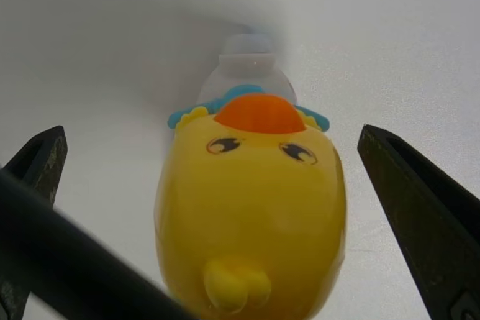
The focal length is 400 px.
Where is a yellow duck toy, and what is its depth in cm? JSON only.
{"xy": [251, 212], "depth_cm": 8.2}
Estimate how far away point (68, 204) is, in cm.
21.8
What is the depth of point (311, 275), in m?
0.082
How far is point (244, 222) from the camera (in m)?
0.082
